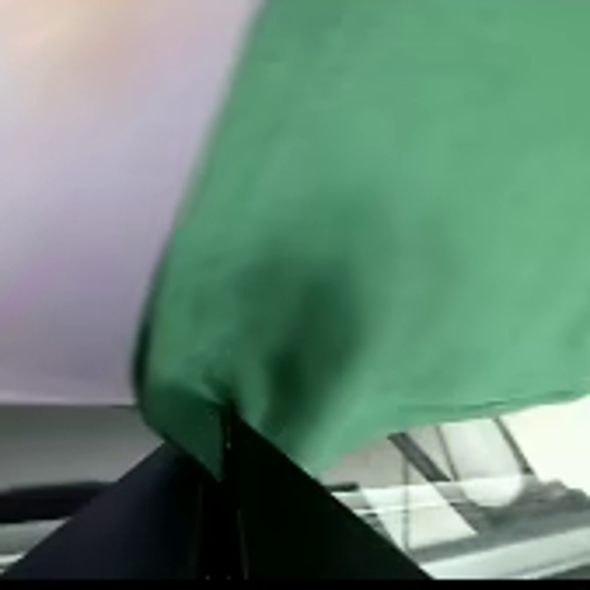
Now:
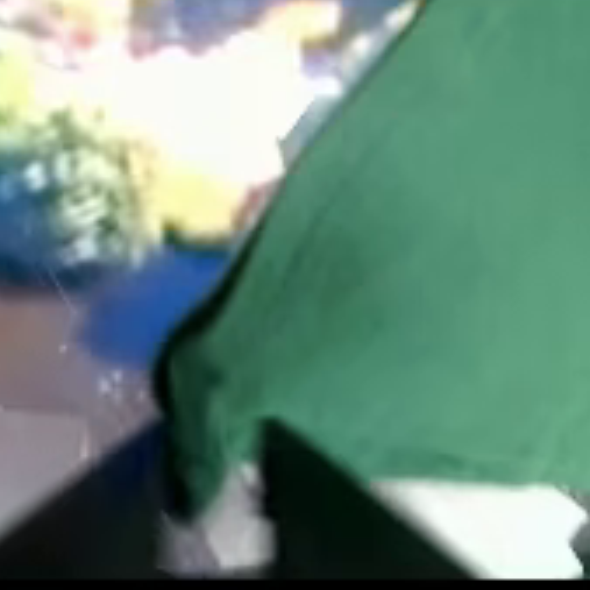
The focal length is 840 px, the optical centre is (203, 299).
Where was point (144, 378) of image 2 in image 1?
moved
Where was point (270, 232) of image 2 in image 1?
moved
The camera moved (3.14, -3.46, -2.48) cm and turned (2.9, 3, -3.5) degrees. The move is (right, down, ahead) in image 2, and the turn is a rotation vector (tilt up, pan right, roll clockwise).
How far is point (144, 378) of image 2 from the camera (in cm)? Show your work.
In image 1: it moved, so can't triangulate
Depth by eye ≈ 19.2 cm
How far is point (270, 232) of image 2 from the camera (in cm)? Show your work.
In image 1: it moved, so can't triangulate
Depth by eye ≈ 18.3 cm
